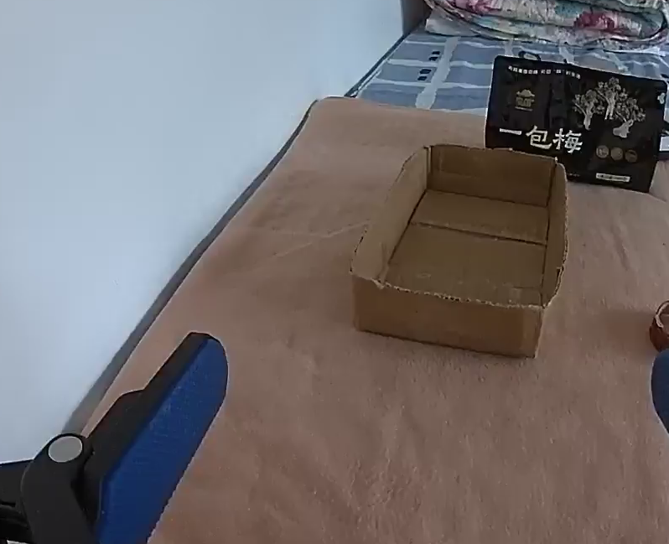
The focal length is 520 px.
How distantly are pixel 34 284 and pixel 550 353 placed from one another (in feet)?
1.398

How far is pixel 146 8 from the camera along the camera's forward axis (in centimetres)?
41.3

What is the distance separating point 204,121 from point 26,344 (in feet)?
1.039

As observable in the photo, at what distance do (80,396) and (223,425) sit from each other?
147 mm

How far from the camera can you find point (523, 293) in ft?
1.512

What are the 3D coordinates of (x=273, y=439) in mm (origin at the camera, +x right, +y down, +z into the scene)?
(-49, 128, 380)

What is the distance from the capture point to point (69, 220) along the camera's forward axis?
1.275ft

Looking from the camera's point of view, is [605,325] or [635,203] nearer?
[605,325]

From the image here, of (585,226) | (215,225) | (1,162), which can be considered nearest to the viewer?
(1,162)

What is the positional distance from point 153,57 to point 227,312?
0.251m

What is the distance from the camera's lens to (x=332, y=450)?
370mm

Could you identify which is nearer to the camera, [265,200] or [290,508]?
[290,508]

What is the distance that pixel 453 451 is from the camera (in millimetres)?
356

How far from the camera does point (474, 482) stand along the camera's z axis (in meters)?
0.334

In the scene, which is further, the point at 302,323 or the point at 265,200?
the point at 265,200

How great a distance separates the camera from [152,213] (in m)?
0.499

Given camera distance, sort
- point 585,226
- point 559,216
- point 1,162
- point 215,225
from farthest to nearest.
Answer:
1. point 215,225
2. point 585,226
3. point 559,216
4. point 1,162

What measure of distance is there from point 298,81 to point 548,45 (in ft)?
2.655

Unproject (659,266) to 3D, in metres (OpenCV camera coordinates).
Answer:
(0.341, 0.003, 0.474)

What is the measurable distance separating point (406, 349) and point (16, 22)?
402mm

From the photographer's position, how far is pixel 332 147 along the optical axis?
2.426ft

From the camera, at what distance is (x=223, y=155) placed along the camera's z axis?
608mm

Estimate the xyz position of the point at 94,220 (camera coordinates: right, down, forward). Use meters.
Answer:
(-0.212, -0.037, 0.419)
